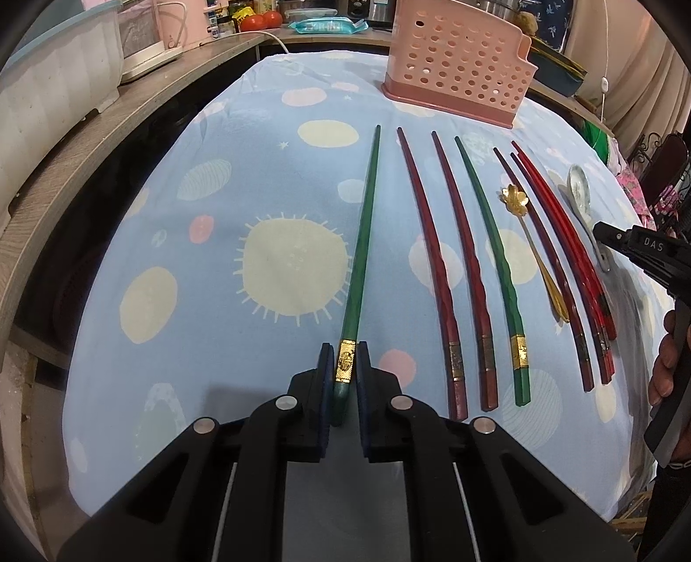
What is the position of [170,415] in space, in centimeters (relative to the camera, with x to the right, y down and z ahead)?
(-8.7, 6.7, 10.1)

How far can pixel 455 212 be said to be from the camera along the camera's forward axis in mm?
176

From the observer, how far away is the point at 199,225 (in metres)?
0.16

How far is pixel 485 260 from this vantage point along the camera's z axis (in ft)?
0.52

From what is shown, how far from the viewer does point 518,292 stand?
14.7 centimetres

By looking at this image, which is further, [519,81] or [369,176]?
[519,81]

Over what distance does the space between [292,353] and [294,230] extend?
0.239 feet

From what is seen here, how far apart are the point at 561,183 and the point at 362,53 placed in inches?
16.81

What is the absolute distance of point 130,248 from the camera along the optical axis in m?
0.15

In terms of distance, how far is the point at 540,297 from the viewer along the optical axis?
0.15 metres

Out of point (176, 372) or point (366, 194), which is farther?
point (366, 194)

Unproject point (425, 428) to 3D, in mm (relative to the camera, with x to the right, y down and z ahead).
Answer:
(21, 39, 62)

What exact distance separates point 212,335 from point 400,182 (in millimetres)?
159

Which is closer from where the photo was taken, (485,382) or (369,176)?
(485,382)

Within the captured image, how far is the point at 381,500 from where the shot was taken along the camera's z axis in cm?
9.0

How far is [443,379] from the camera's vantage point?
121 mm

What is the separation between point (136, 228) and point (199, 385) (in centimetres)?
13.2

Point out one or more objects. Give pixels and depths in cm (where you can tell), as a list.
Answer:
- wooden shelf (80, 141)
- blue patterned cloth (189, 241): 15.0 cm
- pink holder (457, 70): 21.7 cm
- green chopstick (365, 228): 16.2 cm
- gold flower-headed spoon (512, 196): 18.3 cm
